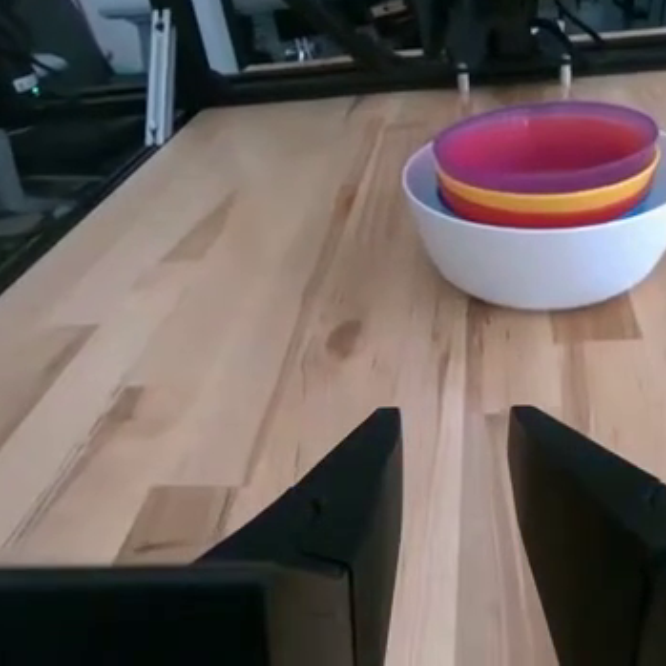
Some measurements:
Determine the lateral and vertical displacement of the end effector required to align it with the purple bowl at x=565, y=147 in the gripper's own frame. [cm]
right 9.5, up 2.3
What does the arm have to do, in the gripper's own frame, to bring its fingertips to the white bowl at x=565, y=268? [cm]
right 7.2, down 2.5, forward 19.8
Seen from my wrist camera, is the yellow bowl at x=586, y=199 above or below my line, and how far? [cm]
up 0.8
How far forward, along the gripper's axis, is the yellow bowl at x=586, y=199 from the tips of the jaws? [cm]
20.1
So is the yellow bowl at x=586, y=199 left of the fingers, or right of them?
right
